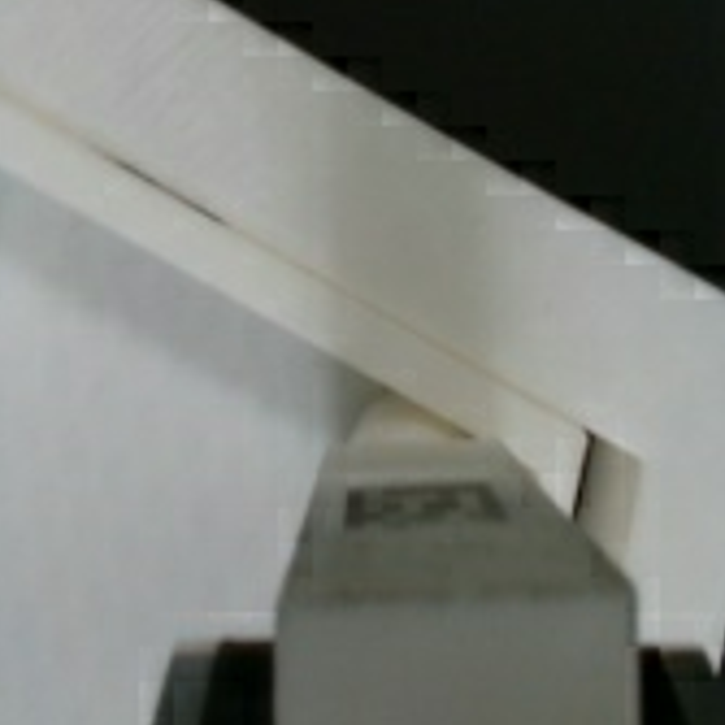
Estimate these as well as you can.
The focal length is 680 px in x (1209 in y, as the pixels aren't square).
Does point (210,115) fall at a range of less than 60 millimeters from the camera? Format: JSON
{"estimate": false}
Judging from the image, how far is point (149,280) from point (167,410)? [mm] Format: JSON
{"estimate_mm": 16}
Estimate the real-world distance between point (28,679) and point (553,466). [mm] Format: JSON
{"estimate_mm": 120}
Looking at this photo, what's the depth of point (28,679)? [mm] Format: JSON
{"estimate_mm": 161}
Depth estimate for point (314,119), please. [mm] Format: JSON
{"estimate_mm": 120}
